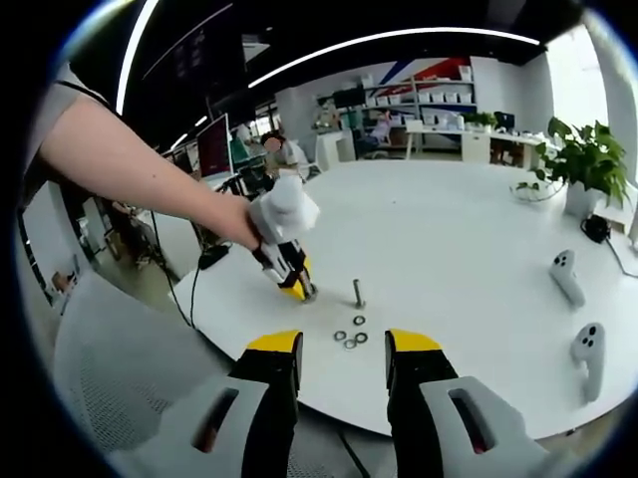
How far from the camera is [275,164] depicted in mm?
2522

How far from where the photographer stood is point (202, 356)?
0.954 feet

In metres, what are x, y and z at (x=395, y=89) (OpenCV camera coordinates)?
(1.535, -3.902, 4.282)

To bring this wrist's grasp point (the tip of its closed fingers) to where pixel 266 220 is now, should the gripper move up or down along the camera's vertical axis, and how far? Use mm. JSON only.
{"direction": "up", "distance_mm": 80}

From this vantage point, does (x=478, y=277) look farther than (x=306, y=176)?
No

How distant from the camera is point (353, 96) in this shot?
135.32 inches

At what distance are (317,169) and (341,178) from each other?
1874mm

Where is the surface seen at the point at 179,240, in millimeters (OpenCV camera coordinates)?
(-1658, 7, 1801)

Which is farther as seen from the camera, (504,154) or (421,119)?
(421,119)

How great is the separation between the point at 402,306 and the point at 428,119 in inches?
215.61

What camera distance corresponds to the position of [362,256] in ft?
1.50

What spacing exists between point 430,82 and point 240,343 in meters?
5.88

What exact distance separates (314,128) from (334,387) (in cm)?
590.6

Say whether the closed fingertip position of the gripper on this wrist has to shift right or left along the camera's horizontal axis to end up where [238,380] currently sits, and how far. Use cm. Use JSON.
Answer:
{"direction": "left", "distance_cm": 4.7}

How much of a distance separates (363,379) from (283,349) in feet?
0.67

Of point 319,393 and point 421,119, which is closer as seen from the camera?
point 319,393

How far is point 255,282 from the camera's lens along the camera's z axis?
0.45 meters

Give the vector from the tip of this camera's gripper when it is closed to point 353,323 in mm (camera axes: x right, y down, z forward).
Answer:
(16, 76, 187)

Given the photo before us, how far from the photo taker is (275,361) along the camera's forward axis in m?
0.08

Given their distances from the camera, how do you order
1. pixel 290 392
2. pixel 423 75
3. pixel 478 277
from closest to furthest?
pixel 290 392, pixel 478 277, pixel 423 75

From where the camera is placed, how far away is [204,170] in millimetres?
849

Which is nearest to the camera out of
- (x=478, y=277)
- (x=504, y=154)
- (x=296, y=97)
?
(x=478, y=277)

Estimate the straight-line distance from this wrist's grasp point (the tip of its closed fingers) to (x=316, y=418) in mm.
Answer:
183

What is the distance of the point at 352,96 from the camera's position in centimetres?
344.3

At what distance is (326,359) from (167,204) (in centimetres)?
30.1

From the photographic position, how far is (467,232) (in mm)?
444

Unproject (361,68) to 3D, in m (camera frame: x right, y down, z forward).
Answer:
(0.693, -4.664, 4.295)
